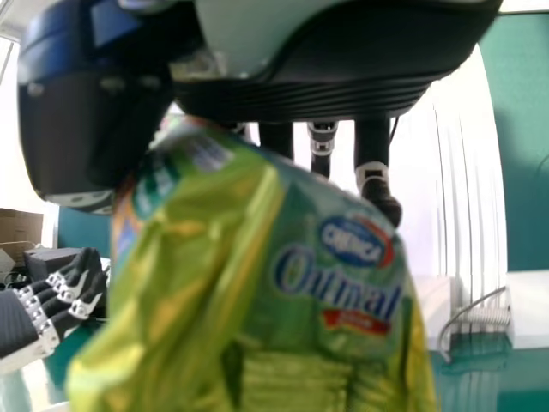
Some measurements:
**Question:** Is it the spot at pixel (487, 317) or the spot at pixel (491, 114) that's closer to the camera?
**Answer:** The spot at pixel (487, 317).

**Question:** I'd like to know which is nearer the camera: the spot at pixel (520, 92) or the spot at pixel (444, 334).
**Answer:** The spot at pixel (444, 334).

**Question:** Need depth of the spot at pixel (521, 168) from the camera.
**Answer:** 43.9 cm.

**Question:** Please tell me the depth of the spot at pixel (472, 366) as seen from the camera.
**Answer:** 31.8 cm.

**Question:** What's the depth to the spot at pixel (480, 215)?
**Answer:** 46.4 cm.

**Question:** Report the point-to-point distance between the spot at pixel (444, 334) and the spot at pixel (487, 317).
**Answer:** 8.0 cm.

